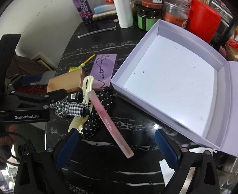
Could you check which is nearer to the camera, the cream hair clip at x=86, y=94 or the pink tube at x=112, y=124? the pink tube
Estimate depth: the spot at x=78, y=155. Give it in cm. around 15.7cm
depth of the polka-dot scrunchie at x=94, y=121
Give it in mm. around 153mm
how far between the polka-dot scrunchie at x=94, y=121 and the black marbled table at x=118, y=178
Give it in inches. around 4.8in
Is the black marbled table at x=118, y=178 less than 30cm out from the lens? yes
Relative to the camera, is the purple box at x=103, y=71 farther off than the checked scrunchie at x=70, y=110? yes
